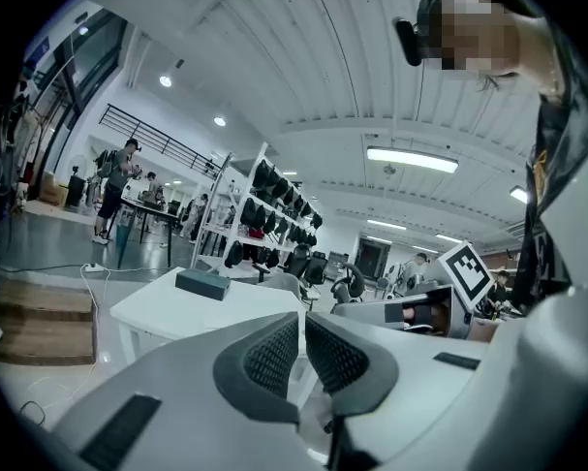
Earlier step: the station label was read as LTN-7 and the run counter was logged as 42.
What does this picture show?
A wide-angle view from a gripper with dark textured fingers shows a bright workshop-like room with a white table, a rack of dark items, and several people.
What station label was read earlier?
The station label was read as LTN-7.
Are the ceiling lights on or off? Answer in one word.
On
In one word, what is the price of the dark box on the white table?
Unknown
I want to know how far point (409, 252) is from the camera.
approx. 4.07 meters
